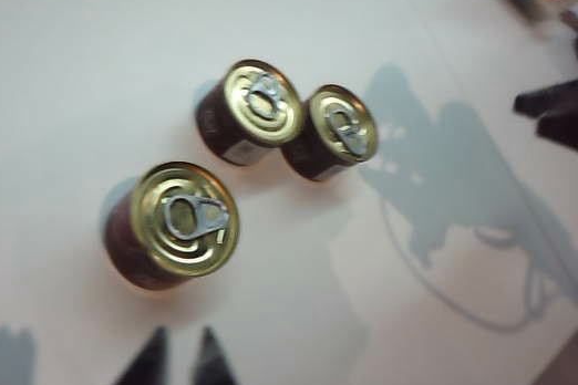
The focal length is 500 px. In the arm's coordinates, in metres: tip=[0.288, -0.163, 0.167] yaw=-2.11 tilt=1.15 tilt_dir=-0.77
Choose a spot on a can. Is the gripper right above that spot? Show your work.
Can: pixel (173, 229)
Going straight down, the gripper lands: below the picture
Gap right in the picture ≈ 0.032 m
Gap up in the picture ≈ 0.069 m
Picture right, in the arm's axes = (cos(yaw), sin(yaw)) = (cos(-2.11), sin(-2.11)) = (-0.513, -0.858)
Picture up, in the arm's axes = (-sin(yaw), cos(yaw)) = (0.858, -0.513)
Move = gap right * picture right + gap up * picture up = 0.032 * (-0.513, -0.858) + 0.069 * (0.858, -0.513) = (0.043, -0.063) m
Goal = tip + move = (0.288, -0.163) + (0.043, -0.063) = (0.331, -0.226) m
Distance to move = sqrt(0.043^2 + (-0.063)^2) = 0.076 m
Lined up (within 0.02 m)? 0.076 >= 0.02, so no
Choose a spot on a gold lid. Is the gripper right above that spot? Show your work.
Gold lid: pixel (264, 104)
Going straight down, the gripper lands: below the picture
Gap right in the picture ≈ 0.078 m
Gap up in the picture ≈ 0.155 m
Picture right, in the arm's axes = (cos(yaw), sin(yaw)) = (cos(-2.11), sin(-2.11)) = (-0.513, -0.858)
Picture up, in the arm's axes = (-sin(yaw), cos(yaw)) = (0.858, -0.513)
Move = gap right * picture right + gap up * picture up = 0.078 * (-0.513, -0.858) + 0.155 * (0.858, -0.513) = (0.093, -0.146) m
Goal = tip + move = (0.288, -0.163) + (0.093, -0.146) = (0.381, -0.309) m
Distance to move = sqrt(0.093^2 + (-0.146)^2) = 0.173 m
Lined up (within 0.02 m)? 0.173 >= 0.02, so no
